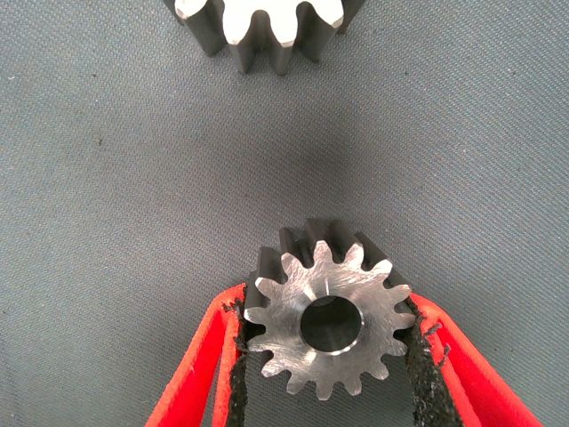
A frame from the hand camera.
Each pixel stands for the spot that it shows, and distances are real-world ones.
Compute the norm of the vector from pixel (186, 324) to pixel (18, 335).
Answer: Around 50 millimetres.
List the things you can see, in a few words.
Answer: two metal gears, red-and-black gripper fingers, grey surface
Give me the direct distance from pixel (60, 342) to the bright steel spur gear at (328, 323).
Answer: Around 82 millimetres.
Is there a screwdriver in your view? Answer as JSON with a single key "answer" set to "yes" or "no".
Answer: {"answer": "no"}
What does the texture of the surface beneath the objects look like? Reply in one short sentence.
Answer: The grey surface has a fine, fabric-like speckled texture.
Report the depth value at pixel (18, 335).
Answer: Pixel (18, 335) sits about 103 millimetres away.
